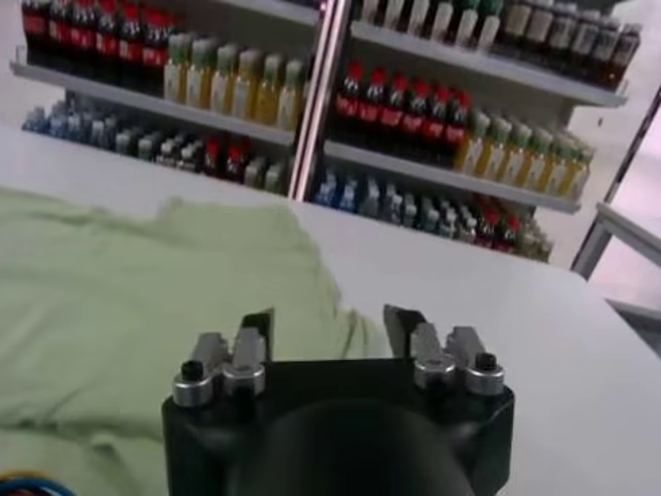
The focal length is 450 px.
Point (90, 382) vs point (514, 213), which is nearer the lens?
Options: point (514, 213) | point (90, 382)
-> point (90, 382)
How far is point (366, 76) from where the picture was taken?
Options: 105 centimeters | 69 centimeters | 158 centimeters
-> 158 centimeters
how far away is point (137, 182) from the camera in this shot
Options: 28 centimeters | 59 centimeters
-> 59 centimeters
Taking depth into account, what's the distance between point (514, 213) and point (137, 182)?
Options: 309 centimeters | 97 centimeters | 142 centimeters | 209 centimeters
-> 142 centimeters
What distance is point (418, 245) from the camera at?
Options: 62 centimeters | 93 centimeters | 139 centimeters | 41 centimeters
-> 62 centimeters
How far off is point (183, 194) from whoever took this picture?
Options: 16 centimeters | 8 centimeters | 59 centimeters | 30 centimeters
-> 59 centimeters
